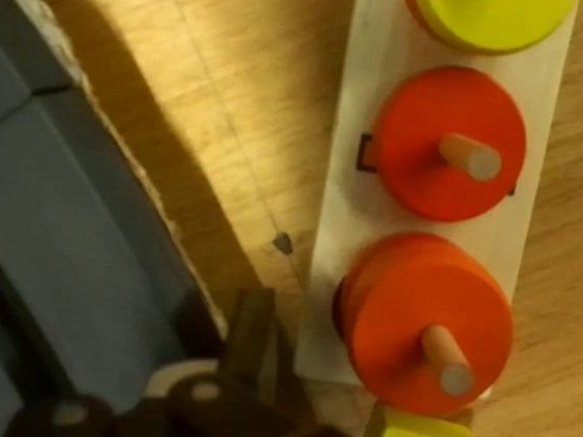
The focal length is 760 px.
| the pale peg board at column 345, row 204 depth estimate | 0.189 m |
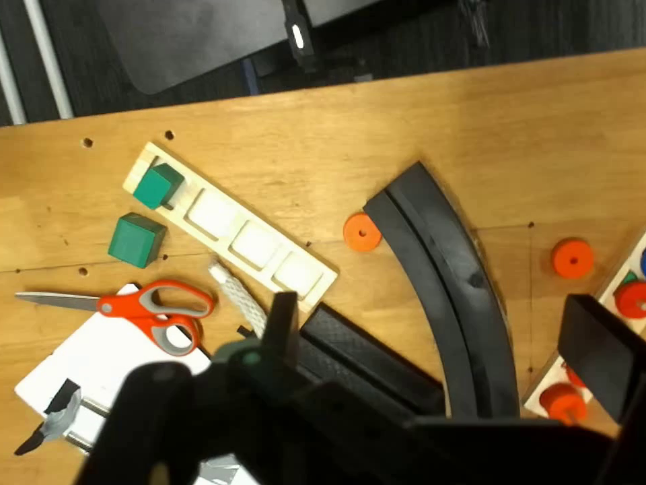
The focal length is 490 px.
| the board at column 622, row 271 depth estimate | 0.454 m |
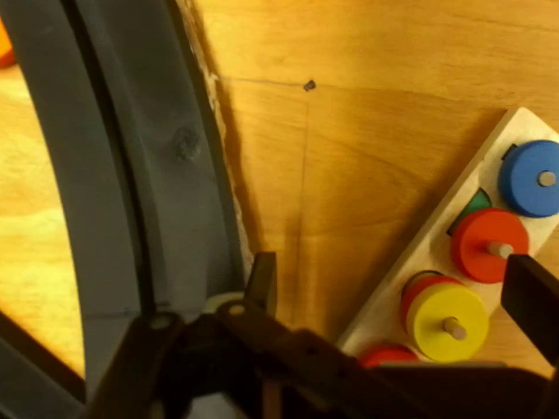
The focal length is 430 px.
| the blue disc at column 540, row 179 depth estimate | 0.191 m |
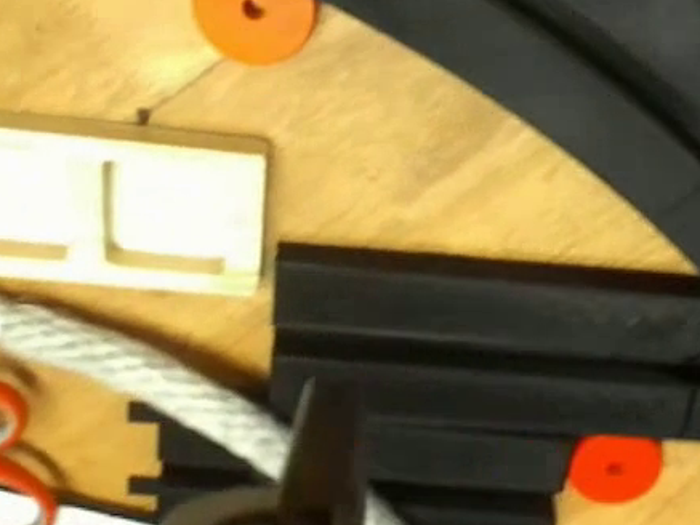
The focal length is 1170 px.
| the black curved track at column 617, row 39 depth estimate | 0.328 m |
